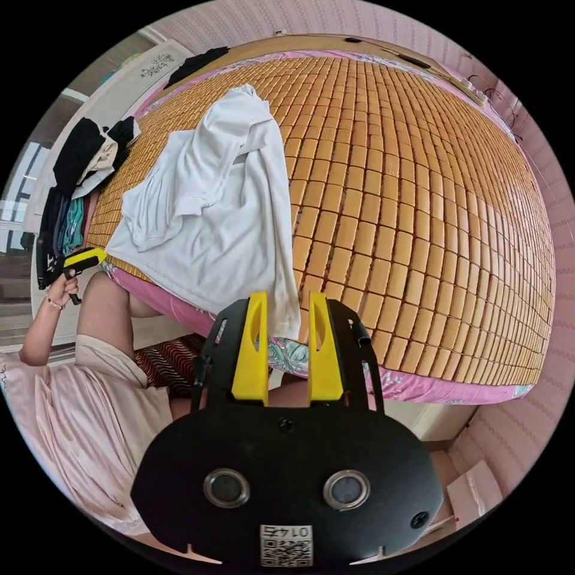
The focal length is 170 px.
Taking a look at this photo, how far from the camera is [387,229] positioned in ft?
0.583

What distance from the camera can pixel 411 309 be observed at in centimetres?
17.2

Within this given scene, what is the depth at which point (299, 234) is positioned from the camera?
202mm

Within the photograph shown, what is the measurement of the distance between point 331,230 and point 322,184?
0.224 feet

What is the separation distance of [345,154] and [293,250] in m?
0.166

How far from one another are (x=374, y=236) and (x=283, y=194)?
5.08 inches

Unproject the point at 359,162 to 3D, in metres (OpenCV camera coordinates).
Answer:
(0.100, -0.184, 0.183)

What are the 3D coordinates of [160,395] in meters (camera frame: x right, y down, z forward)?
(-0.313, 0.250, 0.295)

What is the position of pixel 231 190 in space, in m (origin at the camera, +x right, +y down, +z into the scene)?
(-0.086, -0.156, 0.220)

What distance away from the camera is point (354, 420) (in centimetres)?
4.4

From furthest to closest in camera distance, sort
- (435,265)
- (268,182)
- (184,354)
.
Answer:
(184,354) > (268,182) > (435,265)

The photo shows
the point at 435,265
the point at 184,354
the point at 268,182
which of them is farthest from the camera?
the point at 184,354

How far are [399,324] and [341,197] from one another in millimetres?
174

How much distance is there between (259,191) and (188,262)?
0.152 metres

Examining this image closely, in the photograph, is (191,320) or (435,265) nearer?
(435,265)

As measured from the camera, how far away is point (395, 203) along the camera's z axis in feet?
0.573

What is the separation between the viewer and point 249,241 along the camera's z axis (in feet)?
0.697

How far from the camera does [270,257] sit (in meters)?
0.207

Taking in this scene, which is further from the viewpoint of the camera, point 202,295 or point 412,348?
point 202,295

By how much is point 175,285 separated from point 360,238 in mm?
285

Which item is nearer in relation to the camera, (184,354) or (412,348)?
(412,348)

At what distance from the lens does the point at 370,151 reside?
0.178 metres

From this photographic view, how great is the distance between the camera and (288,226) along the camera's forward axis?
0.663ft
